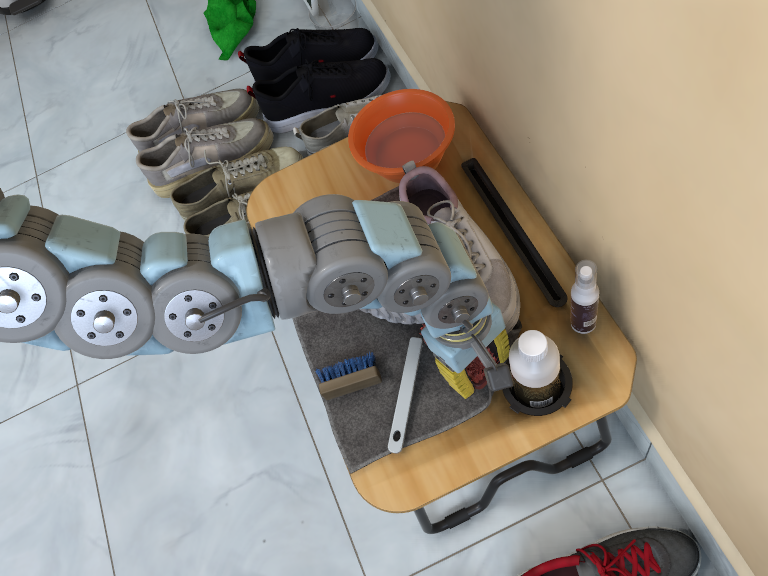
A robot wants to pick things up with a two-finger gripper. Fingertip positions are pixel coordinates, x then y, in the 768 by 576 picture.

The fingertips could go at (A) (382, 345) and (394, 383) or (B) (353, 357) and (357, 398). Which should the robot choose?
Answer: B

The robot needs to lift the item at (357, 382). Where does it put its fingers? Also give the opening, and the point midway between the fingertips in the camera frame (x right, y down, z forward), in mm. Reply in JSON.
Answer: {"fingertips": [[350, 355], [363, 400]], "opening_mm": 71, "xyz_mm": [-37, 122, 966]}

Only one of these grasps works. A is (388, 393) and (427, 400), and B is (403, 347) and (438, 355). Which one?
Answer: A

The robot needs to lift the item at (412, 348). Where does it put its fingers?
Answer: [[393, 394], [422, 399]]

